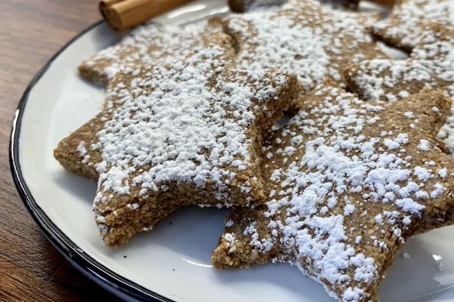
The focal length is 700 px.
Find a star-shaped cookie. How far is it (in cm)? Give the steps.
Position in the image: (177, 139)
Edge pixels: (96, 189), (292, 75)
Size in pixels = sqrt((292 - 96)^2 + (189 - 75)^2) = 227 px
Physical size: about 5.4 cm
Distance from the camera = focal length * physical size / size in pixels = 700 * 5.4 / 227 = 16.7 cm
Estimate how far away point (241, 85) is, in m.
0.17
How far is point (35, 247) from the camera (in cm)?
16.2
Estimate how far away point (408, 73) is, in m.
0.18
